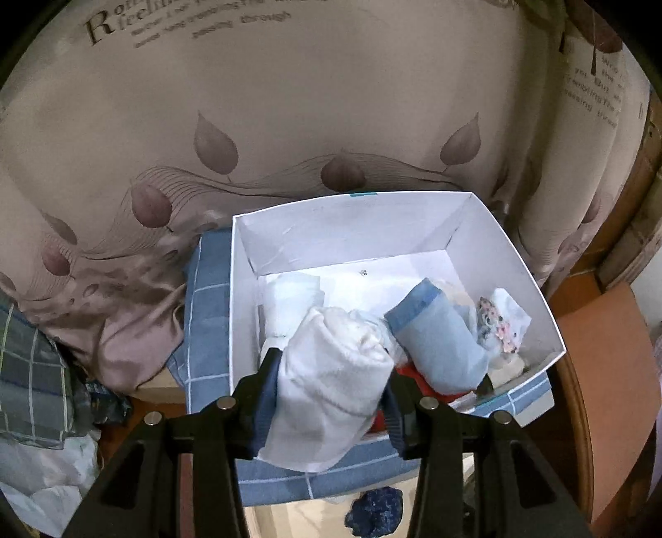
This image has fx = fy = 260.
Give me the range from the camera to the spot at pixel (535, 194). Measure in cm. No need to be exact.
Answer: Looks like 25 cm.
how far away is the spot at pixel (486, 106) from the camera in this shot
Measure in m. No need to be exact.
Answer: Estimated at 0.19 m.
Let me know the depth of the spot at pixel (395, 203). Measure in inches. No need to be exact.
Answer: Depth: 11 in.
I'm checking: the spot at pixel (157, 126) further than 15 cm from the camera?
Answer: Yes.
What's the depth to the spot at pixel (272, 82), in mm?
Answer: It's about 176 mm away.
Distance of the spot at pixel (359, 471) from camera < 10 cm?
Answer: No.
